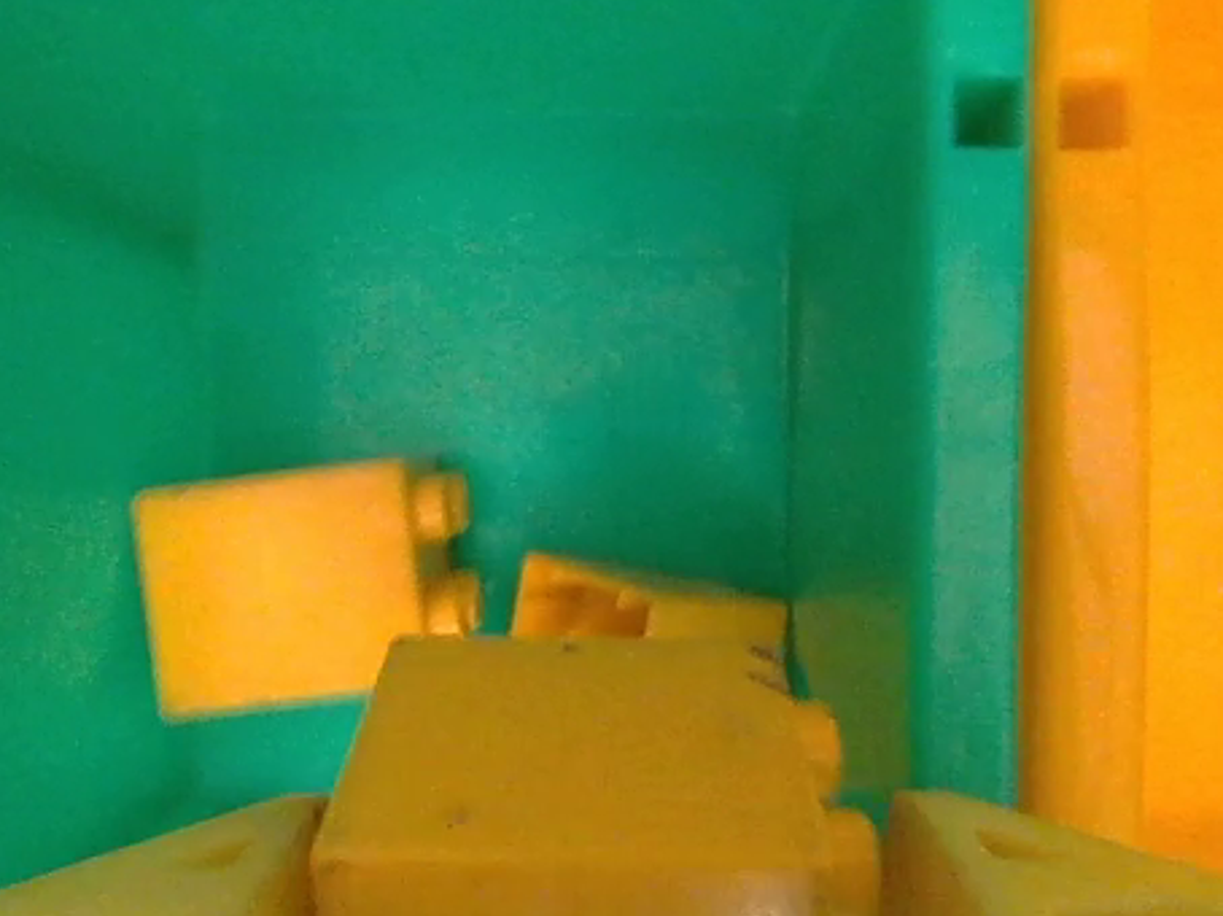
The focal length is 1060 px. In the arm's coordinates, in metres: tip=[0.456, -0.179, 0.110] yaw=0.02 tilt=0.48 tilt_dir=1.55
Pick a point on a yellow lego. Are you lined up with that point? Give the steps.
Yellow lego: pixel (567, 863)
Spot straight below the gripper: (611, 850)
Error right in the picture: about -0.004 m
Error up in the picture: about 0.006 m
Picture right, in the arm's axes = (cos(yaw), sin(yaw)) = (cos(0.02), sin(0.02)) = (1.000, 0.020)
Picture up, in the arm's axes = (-sin(yaw), cos(yaw)) = (-0.020, 1.000)
Move = error right * picture right + error up * picture up = -0.004 * (1.000, 0.020) + 0.006 * (-0.020, 1.000) = (-0.004, 0.006) m
Target = tip + move = (0.456, -0.179) + (-0.004, 0.006) = (0.452, -0.173) m
Distance to move = sqrt((-0.004)^2 + 0.006^2) = 0.007 m
Lined up (within 0.02 m)? 0.007 < 0.02, so yes
